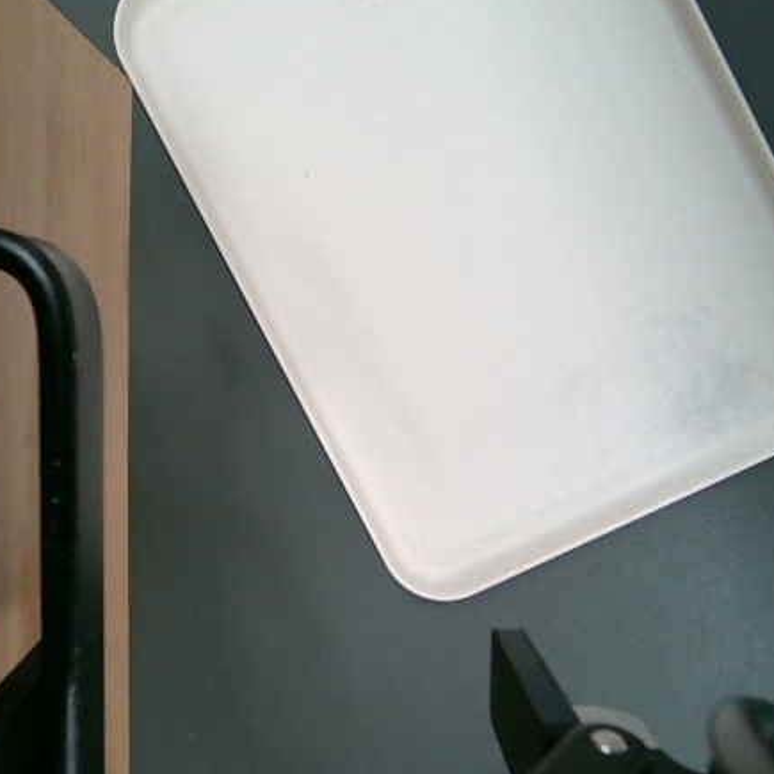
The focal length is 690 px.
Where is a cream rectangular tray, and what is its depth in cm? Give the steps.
Pixel: (497, 205)
Edges: (256, 317), (732, 79)
Size in pixels = √((732 - 256)² + (317 - 79)²) = 532 px
Actual size ≈ 27.1 cm
Depth = focal length × actual size / size in pixels = 690 × 27.1 / 532 = 35.1 cm
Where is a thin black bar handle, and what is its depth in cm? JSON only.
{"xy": [50, 276], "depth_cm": 12.3}
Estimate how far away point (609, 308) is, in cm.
36.1
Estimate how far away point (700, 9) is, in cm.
33.6
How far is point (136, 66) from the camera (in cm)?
37.5
